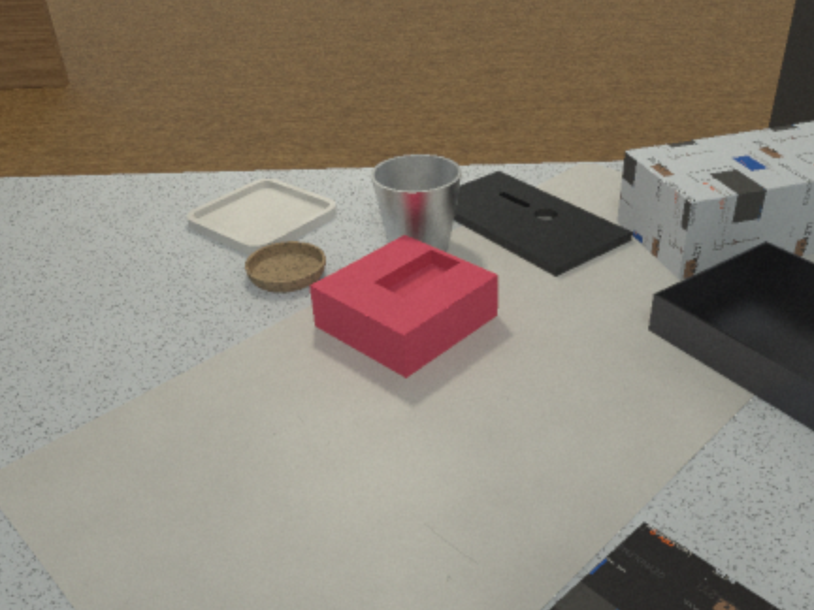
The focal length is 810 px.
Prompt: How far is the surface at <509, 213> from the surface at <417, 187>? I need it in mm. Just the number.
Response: 100

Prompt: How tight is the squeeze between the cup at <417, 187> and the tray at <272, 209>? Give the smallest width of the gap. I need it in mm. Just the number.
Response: 79

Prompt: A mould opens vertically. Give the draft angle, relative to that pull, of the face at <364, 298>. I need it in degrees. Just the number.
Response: 90

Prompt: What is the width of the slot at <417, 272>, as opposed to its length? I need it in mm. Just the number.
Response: 34

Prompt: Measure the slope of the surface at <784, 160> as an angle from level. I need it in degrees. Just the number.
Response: 0

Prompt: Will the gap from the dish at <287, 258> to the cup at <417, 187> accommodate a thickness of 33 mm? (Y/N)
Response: Y

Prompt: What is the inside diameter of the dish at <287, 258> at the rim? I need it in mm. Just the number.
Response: 69

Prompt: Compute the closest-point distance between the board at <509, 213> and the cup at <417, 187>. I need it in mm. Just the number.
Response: 28

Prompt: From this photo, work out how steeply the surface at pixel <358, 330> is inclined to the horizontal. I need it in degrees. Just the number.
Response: 90

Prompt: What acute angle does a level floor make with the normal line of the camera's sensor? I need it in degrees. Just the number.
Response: 34

